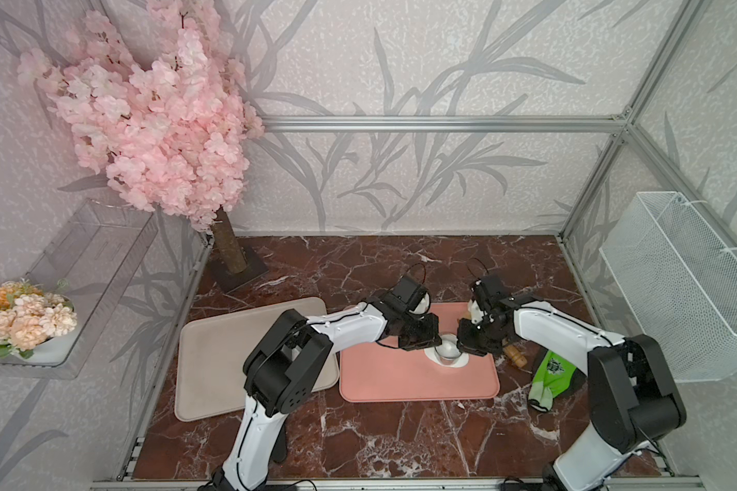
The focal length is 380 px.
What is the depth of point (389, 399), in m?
0.891
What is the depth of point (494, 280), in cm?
77.7
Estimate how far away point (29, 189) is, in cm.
63.8
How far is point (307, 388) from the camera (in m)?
0.562
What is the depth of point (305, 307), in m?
1.060
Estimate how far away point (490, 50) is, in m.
0.858
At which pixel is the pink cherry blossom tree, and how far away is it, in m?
(172, 131), 0.700 m
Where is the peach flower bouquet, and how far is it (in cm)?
(18, 318), 50.3 cm
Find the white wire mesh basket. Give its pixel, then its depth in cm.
(712, 322), 60.9 cm
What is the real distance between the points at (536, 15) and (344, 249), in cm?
75.1
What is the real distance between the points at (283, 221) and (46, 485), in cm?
83.4
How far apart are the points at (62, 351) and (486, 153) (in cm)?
102.9
